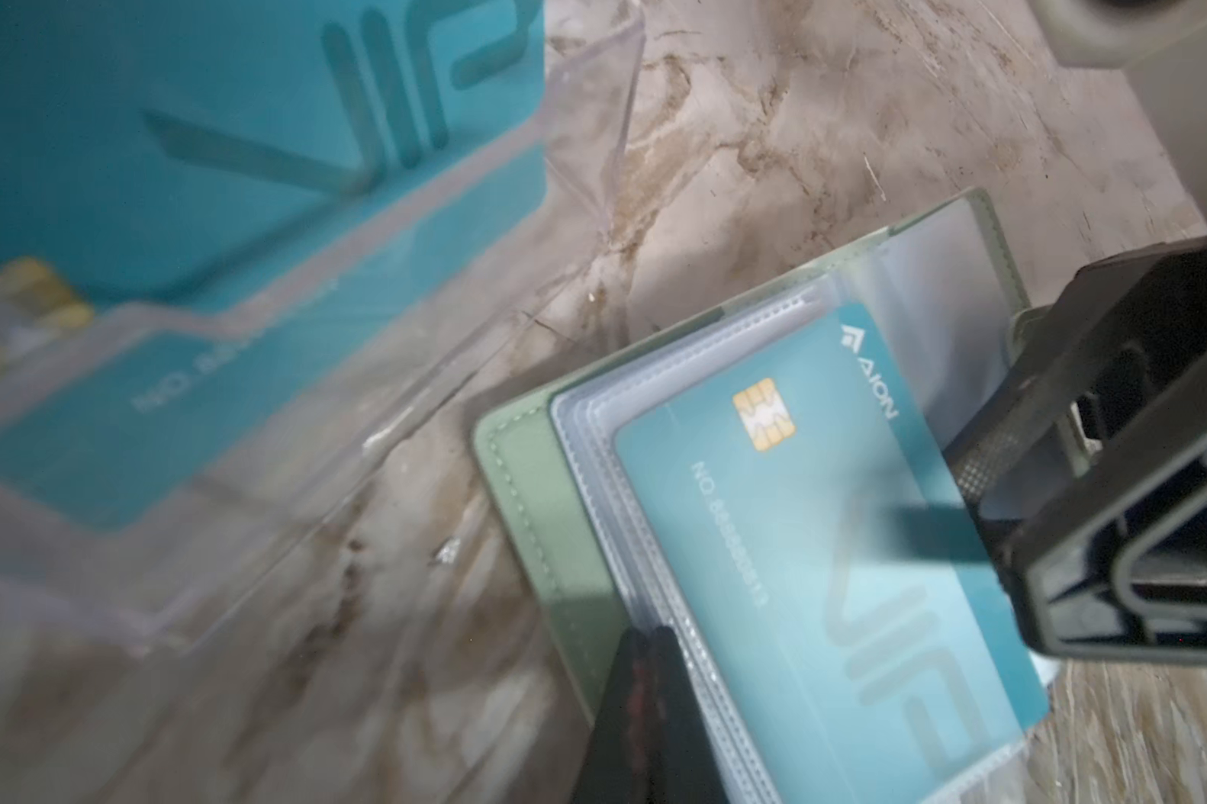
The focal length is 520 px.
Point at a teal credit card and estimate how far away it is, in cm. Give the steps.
Location: (786, 468)
Endpoints: (703, 639), (966, 512)
Size in the image = √((966 - 703)² + (639 - 512)²) = 292 px
Physical size ≈ 5.5 cm
Distance = focal length · physical size / size in the image = 520 · 5.5 / 292 = 9.8 cm
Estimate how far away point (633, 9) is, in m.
0.155
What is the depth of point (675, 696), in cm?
7.7
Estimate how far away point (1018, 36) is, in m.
0.341
